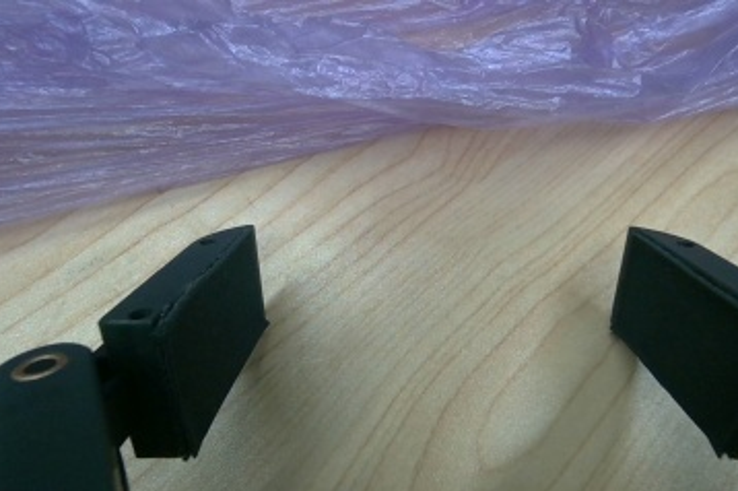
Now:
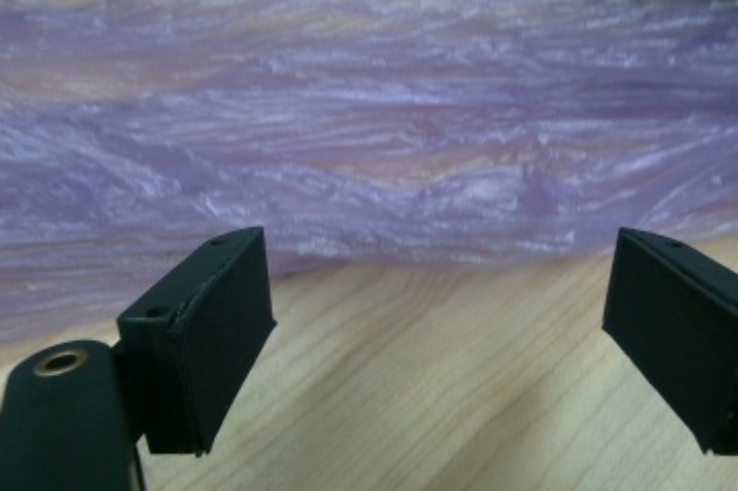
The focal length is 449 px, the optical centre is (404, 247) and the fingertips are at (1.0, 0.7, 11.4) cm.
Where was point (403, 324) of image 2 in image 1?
[441, 202]
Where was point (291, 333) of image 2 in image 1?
[318, 213]
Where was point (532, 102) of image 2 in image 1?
out of view
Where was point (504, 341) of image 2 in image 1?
[555, 216]
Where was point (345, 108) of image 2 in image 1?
out of view
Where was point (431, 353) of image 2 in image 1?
[475, 230]
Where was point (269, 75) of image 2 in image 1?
out of view
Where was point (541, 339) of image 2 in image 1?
[595, 214]
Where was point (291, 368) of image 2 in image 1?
[320, 247]
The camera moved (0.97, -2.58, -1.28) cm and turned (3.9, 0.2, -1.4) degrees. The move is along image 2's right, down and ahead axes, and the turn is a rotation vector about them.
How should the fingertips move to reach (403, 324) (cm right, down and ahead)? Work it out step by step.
In image 1: (441, 202)
Lens distortion: small
With the camera's turn undone = (441, 202) rotated by (-3.9, -0.2, 1.4) degrees = (440, 234)
Shift in y = 234 − 324 = -90 px
Pixels from centre = 234 − 247 = -13 px
Depth = (focal length × move down − pixels from centre × move ahead) / shift = (449 × (-2.58) − (-13) × (-1.28)) / (-90) = (-1158.42 − 16.64) / (-90) = -1175.06 / (-90) = 13.1 cm
Right of the camera = (x − centre x) × depth / focal length = (403 − 404) × 13.1 / 449 = 0.0 cm
Down from the camera = (y − centre y) × depth / focal length = (324 − 247) × 13.1 / 449 = 2.2 cm
Offset = (right, down, depth) − fingertips = (0.0, 2.2, 13.1) − (1.0, 0.7, 11.4) = (-1.0, 1.5, 1.7) cm
Is that point where the fingertips would close? no
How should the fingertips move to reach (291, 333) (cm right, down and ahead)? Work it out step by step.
In image 1: (318, 213)
Lens distortion: small
With the camera's turn undone = (318, 213) rotated by (-3.9, -0.2, 1.4) degrees = (317, 242)
Shift in y = 242 − 333 = -91 px
Pixels from centre = 242 − 247 = -5 px
Depth = (focal length × move down − pixels from centre × move ahead) / shift = (449 × (-2.58) − (-5) × (-1.28)) / (-91) = (-1158.42 − 6.4) / (-91) = -1164.82 / (-91) = 12.8 cm
Right of the camera = (x − centre x) × depth / focal length = (291 − 404) × 12.8 / 449 = -3.2 cm
Down from the camera = (y − centre y) × depth / focal length = (333 − 247) × 12.8 / 449 = 2.5 cm
Offset = (right, down, depth) − fingertips = (-3.2, 2.5, 12.8) − (1.0, 0.7, 11.4) = (-4.2, 1.8, 1.4) cm
Is that point where the fingertips would close? no
